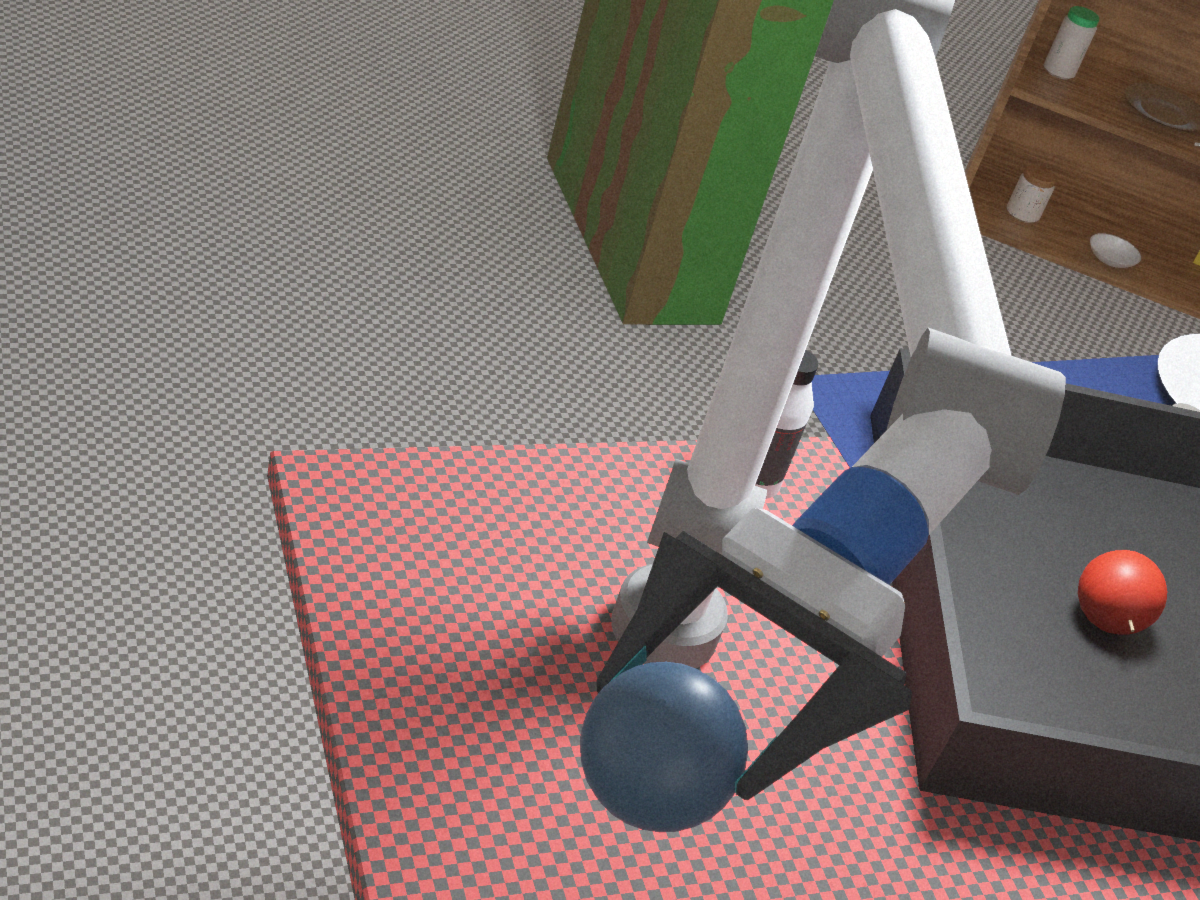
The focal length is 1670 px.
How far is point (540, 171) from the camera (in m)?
3.049
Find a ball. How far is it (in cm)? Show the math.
Location: (663, 747)
Endpoints: (664, 662), (664, 831)
Apparent size = 831 - 662 = 169 px
Physical size ≈ 6.5 cm
Distance from the camera = focal length × physical size / apparent size = 1670 × 6.5 / 169 = 64.2 cm
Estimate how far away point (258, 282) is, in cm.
261.5
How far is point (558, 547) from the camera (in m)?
1.222
